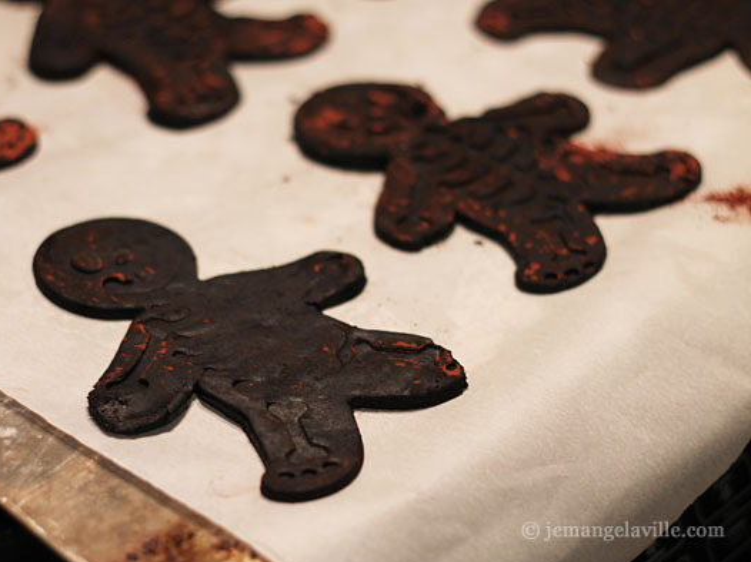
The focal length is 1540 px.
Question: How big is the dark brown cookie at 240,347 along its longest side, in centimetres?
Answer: 10.3 centimeters.

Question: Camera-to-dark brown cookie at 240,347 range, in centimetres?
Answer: 37.5 centimeters.

